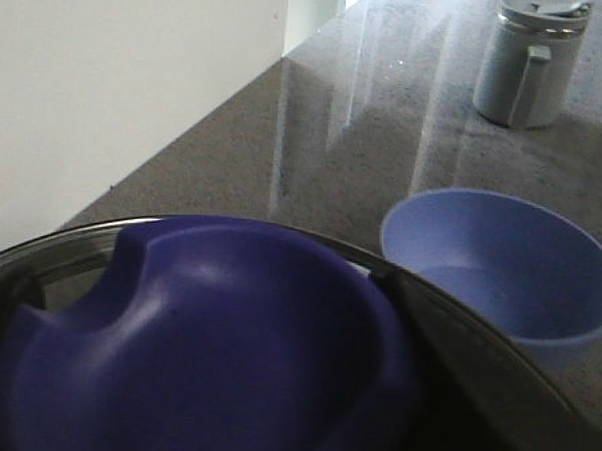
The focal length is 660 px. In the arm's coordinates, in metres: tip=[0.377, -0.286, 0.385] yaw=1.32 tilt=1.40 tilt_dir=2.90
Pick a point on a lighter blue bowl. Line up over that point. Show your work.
Lighter blue bowl: at (513, 259)
Where the gripper would land: (203, 316)
Error right in the picture ≈ 0.223 m
Error up in the picture ≈ 0.288 m
Picture right, in the arm's axes = (cos(yaw), sin(yaw)) = (cos(1.32), sin(1.32)) = (0.248, 0.969)
Picture up, in the arm's axes = (-sin(yaw), cos(yaw)) = (-0.969, 0.248)
Move = error right * picture right + error up * picture up = 0.223 * (0.248, 0.969) + 0.288 * (-0.969, 0.248) = (-0.224, 0.288) m
Target = tip + move = (0.377, -0.286) + (-0.224, 0.288) = (0.153, 0.002) m
Length of the move = sqrt((-0.224)^2 + 0.288^2) = 0.365 m
Lined up already (within 0.02 m)? 0.365 >= 0.02, so no
